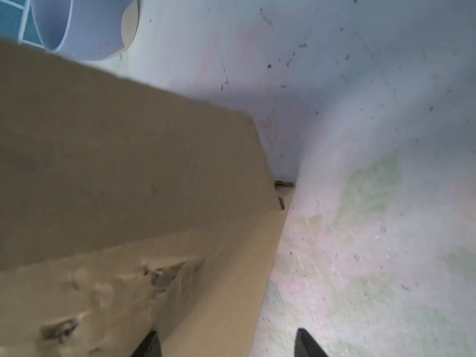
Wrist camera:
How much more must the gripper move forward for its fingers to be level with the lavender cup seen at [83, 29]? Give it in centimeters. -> 21cm.
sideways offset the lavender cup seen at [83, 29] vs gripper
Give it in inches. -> 5in to the left.
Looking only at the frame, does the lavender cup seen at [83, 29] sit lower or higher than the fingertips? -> Higher.
